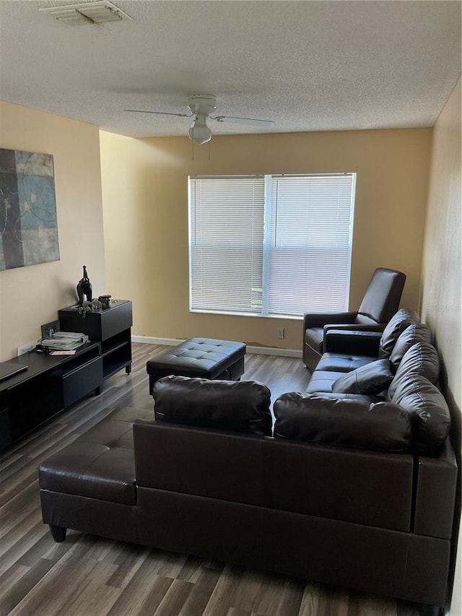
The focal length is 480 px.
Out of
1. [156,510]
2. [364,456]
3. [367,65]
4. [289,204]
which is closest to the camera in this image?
[364,456]

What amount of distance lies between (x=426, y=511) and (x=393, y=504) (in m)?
0.12

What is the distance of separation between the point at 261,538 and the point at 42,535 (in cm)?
121

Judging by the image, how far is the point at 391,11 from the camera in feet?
6.31

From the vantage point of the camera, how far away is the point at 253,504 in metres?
2.06

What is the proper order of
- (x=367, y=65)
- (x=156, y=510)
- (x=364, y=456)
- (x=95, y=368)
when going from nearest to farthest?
(x=364, y=456), (x=156, y=510), (x=367, y=65), (x=95, y=368)

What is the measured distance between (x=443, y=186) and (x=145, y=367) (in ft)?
10.9

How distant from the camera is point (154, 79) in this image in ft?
9.78

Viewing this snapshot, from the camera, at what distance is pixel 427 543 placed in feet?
6.10

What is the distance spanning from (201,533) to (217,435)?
49 centimetres

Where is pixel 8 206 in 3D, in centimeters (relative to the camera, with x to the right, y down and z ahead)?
(-168, -77, 363)

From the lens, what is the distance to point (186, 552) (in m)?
2.23

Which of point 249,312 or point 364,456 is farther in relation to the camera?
point 249,312

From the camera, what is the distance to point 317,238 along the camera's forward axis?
528 cm

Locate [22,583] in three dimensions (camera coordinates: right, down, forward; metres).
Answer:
(-0.94, 1.24, 2.17)

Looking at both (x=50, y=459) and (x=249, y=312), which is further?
(x=249, y=312)

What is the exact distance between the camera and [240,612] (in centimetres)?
201

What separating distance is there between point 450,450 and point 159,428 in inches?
47.2

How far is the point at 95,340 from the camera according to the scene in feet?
13.9

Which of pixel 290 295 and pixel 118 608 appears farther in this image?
pixel 290 295

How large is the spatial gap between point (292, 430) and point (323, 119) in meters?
3.23

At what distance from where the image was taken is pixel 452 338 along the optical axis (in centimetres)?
239

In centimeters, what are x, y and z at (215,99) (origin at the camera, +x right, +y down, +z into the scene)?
(-11, -150, 346)
